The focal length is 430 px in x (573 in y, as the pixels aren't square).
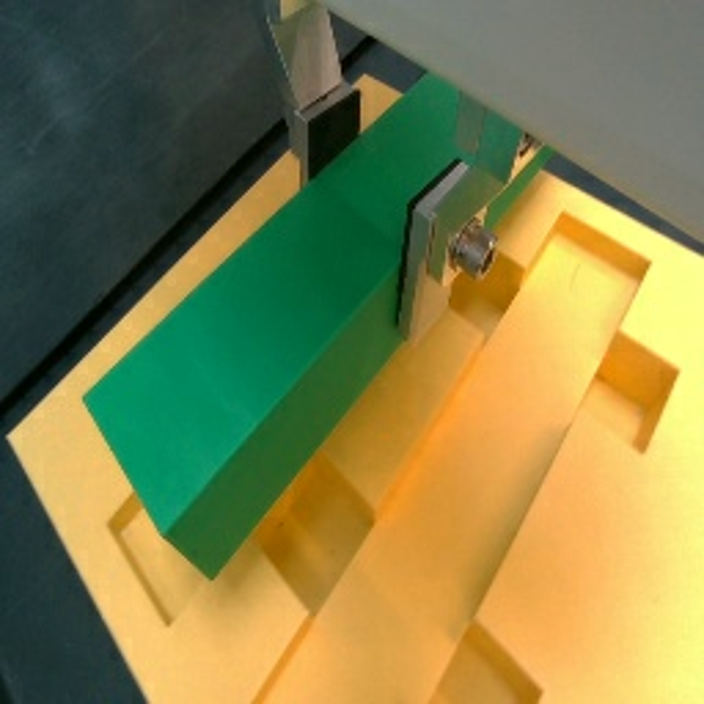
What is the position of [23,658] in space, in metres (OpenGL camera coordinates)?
(-0.142, -0.101, -0.190)

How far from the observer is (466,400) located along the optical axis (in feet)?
0.566

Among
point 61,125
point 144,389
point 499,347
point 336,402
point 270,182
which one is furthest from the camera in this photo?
point 61,125

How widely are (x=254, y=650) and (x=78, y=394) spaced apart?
0.367 feet

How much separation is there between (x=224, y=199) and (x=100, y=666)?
0.726 feet

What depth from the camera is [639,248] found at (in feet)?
0.602

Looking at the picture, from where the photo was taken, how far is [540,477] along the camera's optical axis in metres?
0.157

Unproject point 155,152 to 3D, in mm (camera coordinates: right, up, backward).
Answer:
(-123, 100, -280)

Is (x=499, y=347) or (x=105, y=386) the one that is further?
(x=499, y=347)

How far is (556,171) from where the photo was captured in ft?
0.930

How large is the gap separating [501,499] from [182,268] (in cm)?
16.0

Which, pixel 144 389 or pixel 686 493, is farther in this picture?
pixel 686 493

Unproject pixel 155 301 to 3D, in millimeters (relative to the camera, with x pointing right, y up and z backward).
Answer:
(-87, 19, -199)

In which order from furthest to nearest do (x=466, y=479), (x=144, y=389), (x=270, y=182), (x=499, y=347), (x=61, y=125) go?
(x=61, y=125), (x=270, y=182), (x=499, y=347), (x=466, y=479), (x=144, y=389)

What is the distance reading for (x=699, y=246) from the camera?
0.807 feet

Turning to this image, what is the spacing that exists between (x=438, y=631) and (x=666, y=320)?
127 millimetres

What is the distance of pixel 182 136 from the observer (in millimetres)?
289

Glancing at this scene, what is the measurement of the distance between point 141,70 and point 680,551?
1.085 ft

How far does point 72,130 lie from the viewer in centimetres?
25.7

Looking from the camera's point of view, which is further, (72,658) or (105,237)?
(105,237)

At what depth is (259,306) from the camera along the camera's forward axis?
0.115m

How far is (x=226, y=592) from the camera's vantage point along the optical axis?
0.468 feet

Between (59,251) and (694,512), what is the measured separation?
0.318 m
